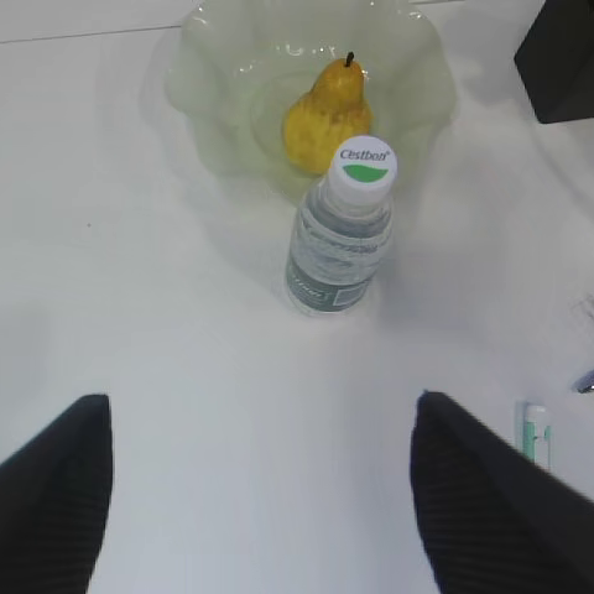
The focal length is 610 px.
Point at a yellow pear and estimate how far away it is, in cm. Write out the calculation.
Position in the image: (331, 114)
Edge pixels: (289, 158), (363, 84)
Size in pixels = sqrt((363 - 289)^2 + (158 - 84)^2) = 105 px
Actual size ≈ 7.6 cm
Depth = focal length * actual size / size in pixels = 610 * 7.6 / 105 = 44.2 cm
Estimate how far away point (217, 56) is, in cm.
51.5
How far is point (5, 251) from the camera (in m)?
0.477
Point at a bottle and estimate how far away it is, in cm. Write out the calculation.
Position in the image: (342, 232)
Edge pixels: (296, 216), (390, 233)
Size in pixels = sqrt((390 - 296)^2 + (233 - 216)^2) = 96 px
Actual size ≈ 5.5 cm
Depth = focal length * actual size / size in pixels = 610 * 5.5 / 96 = 34.9 cm
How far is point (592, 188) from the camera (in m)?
0.497
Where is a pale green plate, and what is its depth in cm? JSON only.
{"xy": [251, 55], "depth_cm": 53.3}
